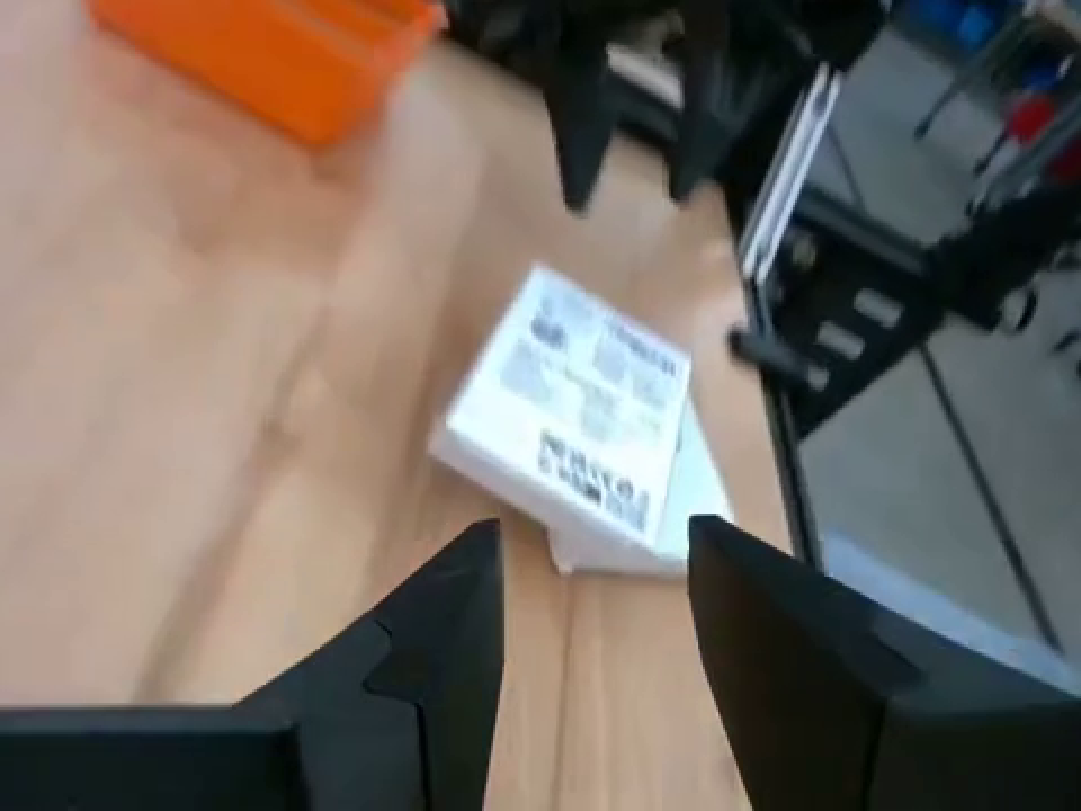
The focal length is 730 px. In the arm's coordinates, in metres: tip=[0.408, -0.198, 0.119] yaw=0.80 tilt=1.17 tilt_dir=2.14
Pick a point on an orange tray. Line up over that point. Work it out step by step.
Orange tray: pixel (305, 59)
Going straight down, the gripper lands at: (334, 779)
Offset right in the image ≈ -0.082 m
Offset up in the image ≈ 0.281 m
Image right, in the arm's axes = (cos(yaw), sin(yaw)) = (cos(0.80), sin(0.80)) = (0.697, 0.717)
Image up, in the arm's axes = (-sin(yaw), cos(yaw)) = (-0.717, 0.697)
Move = offset right × image right + offset up × image up = -0.082 × (0.697, 0.717) + 0.281 × (-0.717, 0.697) = (-0.259, 0.137) m
New position = tip + move = (0.408, -0.198) + (-0.259, 0.137) = (0.149, -0.061) m
Distance to move = √((-0.259)² + 0.137²) = 0.293 m
Lined up already (within 0.02 m)? 0.293 ≥ 0.02, so no
